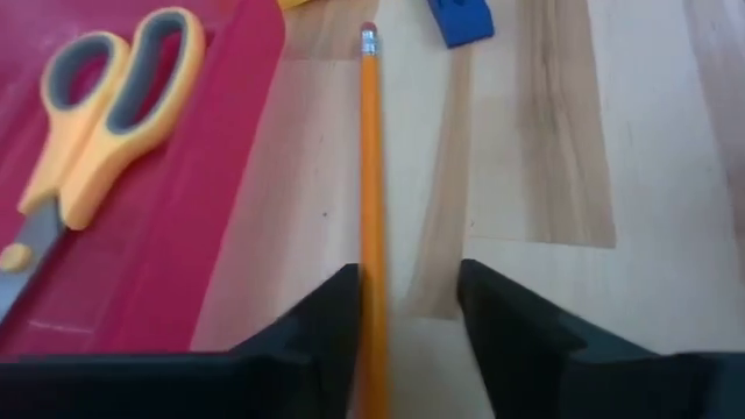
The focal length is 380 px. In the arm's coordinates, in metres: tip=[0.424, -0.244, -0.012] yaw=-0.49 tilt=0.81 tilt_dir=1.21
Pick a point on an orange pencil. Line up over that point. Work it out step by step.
Orange pencil: at (371, 233)
Going straight down, the gripper lands at: (411, 279)
Offset right in the image ≈ -0.010 m
Offset up in the image ≈ 0.010 m
Image right, in the arm's axes = (cos(yaw), sin(yaw)) = (cos(-0.49), sin(-0.49)) = (0.882, -0.471)
Image up, in the arm's axes = (-sin(yaw), cos(yaw)) = (0.471, 0.882)
Move = offset right × image right + offset up × image up = -0.010 × (0.882, -0.471) + 0.010 × (0.471, 0.882) = (-0.004, 0.014) m
Goal = tip + move = (0.424, -0.244) + (-0.004, 0.014) = (0.420, -0.230) m
Distance to move = √((-0.004)² + 0.014²) = 0.015 m
Lined up before the move (within 0.02 m)? 0.015 < 0.02, so yes
